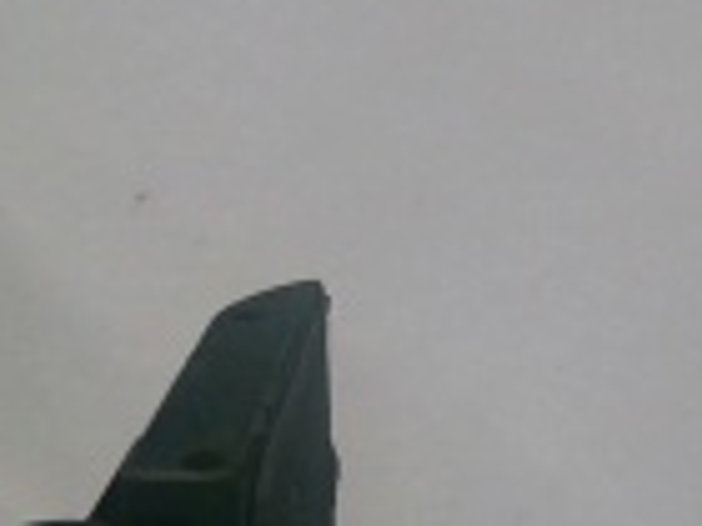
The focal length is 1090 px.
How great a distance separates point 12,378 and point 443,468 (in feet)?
0.34

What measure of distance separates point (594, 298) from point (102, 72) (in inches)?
6.80

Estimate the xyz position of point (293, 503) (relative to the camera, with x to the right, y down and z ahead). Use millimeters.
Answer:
(-4, 18, 81)

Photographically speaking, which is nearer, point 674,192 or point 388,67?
point 674,192

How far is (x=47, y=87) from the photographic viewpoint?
349mm

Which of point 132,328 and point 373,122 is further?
point 373,122

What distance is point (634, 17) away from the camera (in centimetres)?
39.7

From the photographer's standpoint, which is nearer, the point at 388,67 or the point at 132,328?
the point at 132,328

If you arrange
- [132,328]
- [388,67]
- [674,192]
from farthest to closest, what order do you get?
[388,67] → [674,192] → [132,328]

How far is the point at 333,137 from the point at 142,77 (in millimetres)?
67

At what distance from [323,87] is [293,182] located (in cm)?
4.8

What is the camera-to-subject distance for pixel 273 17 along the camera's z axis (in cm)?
38.4

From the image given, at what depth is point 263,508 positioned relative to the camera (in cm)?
7.2

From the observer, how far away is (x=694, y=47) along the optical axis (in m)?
0.38

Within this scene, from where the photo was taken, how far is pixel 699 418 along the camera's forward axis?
0.859ft

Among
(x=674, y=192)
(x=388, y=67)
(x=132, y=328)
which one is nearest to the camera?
(x=132, y=328)

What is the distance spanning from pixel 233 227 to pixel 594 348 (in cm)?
10.4

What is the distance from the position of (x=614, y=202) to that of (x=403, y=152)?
65 millimetres

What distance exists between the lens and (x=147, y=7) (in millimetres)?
384

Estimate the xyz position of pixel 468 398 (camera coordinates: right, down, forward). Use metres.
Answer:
(0.029, 0.033, 0.265)

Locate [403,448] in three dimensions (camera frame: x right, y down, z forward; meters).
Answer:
(0.013, 0.043, 0.254)

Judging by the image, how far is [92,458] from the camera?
0.819 ft

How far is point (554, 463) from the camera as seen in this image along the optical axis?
0.25 m
